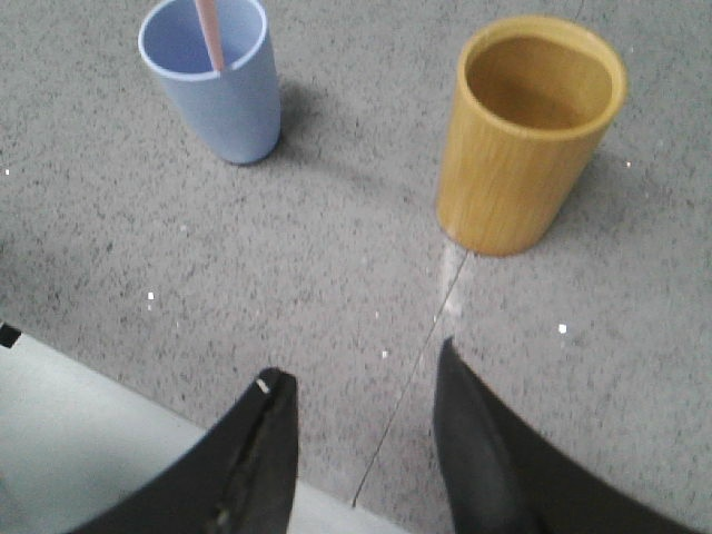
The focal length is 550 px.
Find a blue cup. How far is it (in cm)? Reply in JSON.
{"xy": [214, 83], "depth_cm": 32.0}
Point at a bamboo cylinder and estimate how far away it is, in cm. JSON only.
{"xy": [528, 132], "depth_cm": 25.6}
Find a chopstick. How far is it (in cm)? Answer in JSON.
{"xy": [208, 31], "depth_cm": 25.9}
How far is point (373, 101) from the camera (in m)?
0.44
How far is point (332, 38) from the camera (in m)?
0.47
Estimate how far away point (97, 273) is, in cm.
38.4
